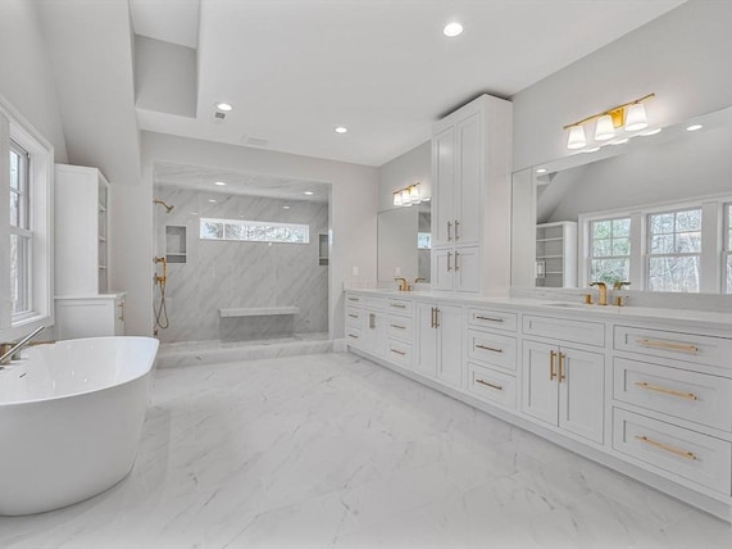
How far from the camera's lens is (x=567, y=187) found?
3053mm

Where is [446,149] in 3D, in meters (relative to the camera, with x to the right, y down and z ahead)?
(0.82, -1.26, 3.84)

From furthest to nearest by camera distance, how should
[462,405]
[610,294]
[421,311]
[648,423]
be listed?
[421,311] > [462,405] > [610,294] > [648,423]

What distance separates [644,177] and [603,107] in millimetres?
607

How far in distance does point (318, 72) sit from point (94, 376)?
116 inches

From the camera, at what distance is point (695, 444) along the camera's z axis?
1770 millimetres

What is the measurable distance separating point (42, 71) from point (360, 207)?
360 cm

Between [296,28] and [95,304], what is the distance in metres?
2.88

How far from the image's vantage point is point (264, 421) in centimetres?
286

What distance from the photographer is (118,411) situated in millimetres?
1880

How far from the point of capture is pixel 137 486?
1.99 metres

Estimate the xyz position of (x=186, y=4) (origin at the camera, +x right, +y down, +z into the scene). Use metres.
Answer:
(-1.49, -2.25, 3.20)

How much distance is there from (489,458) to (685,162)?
220 centimetres

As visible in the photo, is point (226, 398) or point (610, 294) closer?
point (610, 294)

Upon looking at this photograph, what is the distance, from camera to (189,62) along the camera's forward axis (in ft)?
12.6

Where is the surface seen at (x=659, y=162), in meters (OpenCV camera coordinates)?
(1.92, -0.73, 2.47)

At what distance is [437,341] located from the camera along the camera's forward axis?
3.55 meters

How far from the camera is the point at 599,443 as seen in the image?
7.09 feet

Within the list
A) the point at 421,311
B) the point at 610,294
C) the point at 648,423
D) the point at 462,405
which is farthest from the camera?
the point at 421,311

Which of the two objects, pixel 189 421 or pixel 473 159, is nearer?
pixel 189 421

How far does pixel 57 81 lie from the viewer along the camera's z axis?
3334 mm

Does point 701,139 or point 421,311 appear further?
point 421,311

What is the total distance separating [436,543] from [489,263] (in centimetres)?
238
